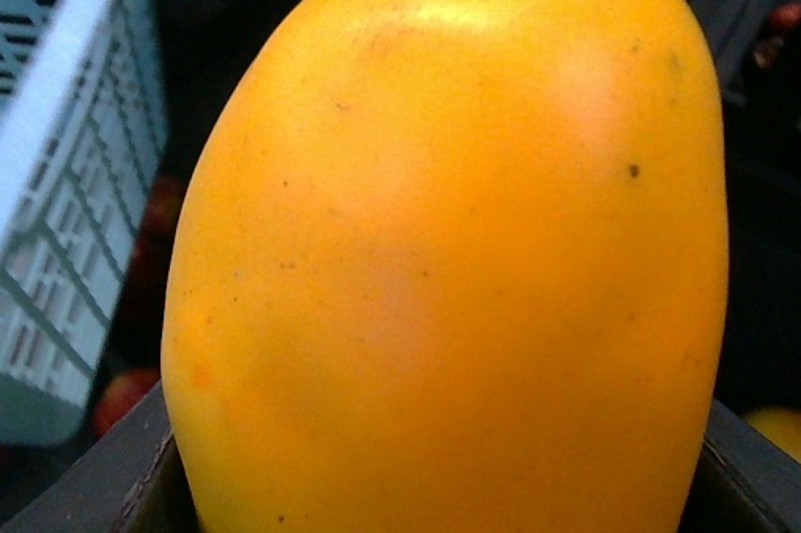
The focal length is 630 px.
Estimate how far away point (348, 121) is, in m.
0.062
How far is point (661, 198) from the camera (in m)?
0.062
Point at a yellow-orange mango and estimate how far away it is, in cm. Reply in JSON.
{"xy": [449, 253], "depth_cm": 5.9}
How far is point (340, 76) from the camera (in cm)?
6.4
